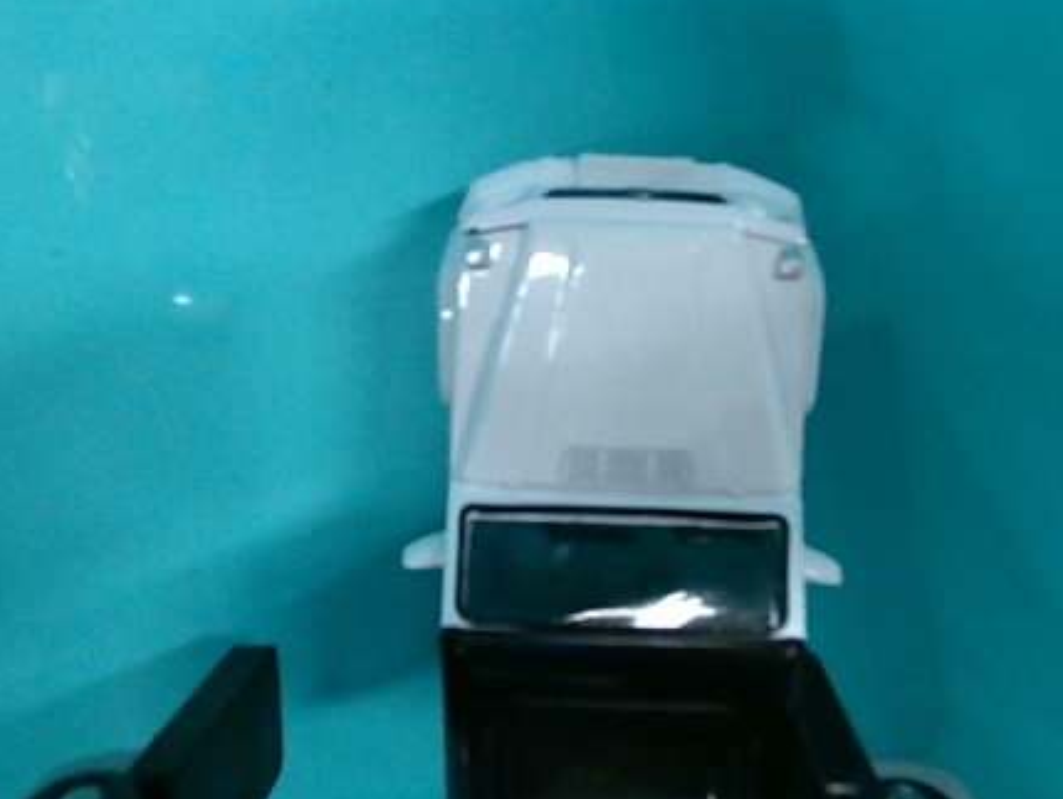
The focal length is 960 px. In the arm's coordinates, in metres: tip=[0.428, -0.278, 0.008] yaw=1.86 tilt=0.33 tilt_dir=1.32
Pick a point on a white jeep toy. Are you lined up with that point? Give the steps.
White jeep toy: at (626, 382)
Going straight down, the gripper lands at: (531, 683)
Error right in the image ≈ 0.007 m
Error up in the image ≈ 0.064 m
Image right, in the arm's axes = (cos(yaw), sin(yaw)) = (cos(1.86), sin(1.86)) = (-0.285, 0.958)
Image up, in the arm's axes = (-sin(yaw), cos(yaw)) = (-0.958, -0.285)
Move = error right · image right + error up · image up = 0.007 · (-0.285, 0.958) + 0.064 · (-0.958, -0.285) = (-0.063, -0.012) m
Target = tip + move = (0.428, -0.278) + (-0.063, -0.012) = (0.365, -0.290) m
Distance to move = √((-0.063)² + (-0.012)²) = 0.064 m
Lined up (within 0.02 m)? 0.064 ≥ 0.02, so no
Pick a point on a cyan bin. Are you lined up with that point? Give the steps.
Cyan bin: at (70, 110)
Going straight down, the gripper lands at: (531, 683)
Error right in the image ≈ -0.060 m
Error up in the image ≈ 0.098 m
Image right, in the arm's axes = (cos(yaw), sin(yaw)) = (cos(1.86), sin(1.86)) = (-0.285, 0.958)
Image up, in the arm's axes = (-sin(yaw), cos(yaw)) = (-0.958, -0.285)
Move = error right · image right + error up · image up = -0.060 · (-0.285, 0.958) + 0.098 · (-0.958, -0.285) = (-0.077, -0.085) m
Target = tip + move = (0.428, -0.278) + (-0.077, -0.085) = (0.351, -0.363) m
Distance to move = √((-0.077)² + (-0.085)²) = 0.115 m
Lined up (within 0.02 m)? 0.115 ≥ 0.02, so no
